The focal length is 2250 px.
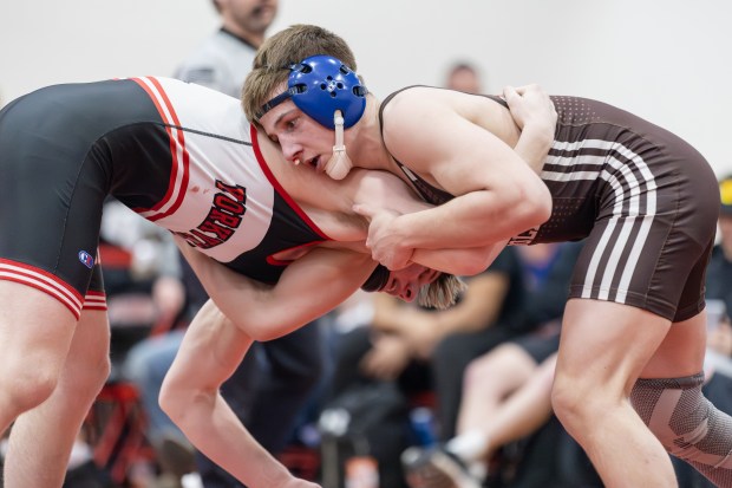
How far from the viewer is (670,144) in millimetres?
6187

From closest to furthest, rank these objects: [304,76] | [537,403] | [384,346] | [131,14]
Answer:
[304,76], [537,403], [384,346], [131,14]

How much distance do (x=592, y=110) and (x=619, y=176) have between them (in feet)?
0.98

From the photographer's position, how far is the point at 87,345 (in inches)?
270

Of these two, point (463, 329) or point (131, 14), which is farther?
point (131, 14)

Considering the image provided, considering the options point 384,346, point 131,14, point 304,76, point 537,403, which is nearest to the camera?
point 304,76

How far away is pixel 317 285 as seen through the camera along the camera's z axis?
6496 millimetres

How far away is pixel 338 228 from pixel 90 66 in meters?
10.2

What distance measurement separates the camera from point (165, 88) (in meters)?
6.27

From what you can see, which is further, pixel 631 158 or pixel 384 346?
pixel 384 346

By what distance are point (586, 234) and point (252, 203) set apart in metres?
1.02

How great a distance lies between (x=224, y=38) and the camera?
30.4 ft

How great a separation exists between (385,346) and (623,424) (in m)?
6.98

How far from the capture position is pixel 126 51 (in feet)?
53.5

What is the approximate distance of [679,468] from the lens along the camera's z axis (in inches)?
333

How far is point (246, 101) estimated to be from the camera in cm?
622

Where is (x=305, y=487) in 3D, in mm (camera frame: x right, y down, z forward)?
(-191, 763, 7059)

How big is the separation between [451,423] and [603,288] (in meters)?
5.58

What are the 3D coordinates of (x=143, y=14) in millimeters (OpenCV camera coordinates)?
(-1613, -1660, 16297)

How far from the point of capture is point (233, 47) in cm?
919

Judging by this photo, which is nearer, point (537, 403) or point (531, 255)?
point (537, 403)

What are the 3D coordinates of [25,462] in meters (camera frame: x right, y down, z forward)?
(-1.02, 0.66, 6.75)

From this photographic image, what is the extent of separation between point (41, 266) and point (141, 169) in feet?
2.13
